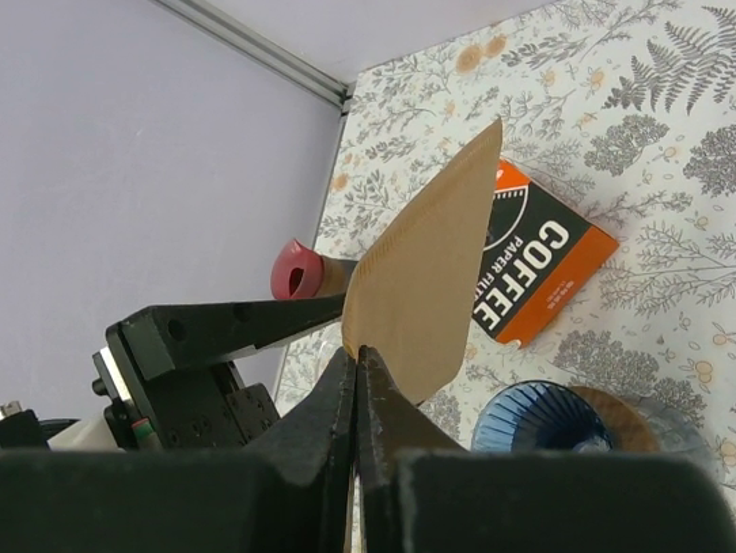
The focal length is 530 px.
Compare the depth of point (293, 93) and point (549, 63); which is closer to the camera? point (549, 63)
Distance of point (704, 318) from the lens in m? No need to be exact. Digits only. 0.41
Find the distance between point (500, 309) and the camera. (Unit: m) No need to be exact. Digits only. 0.48
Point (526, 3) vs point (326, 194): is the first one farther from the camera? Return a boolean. False
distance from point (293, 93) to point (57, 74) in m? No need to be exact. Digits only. 0.35
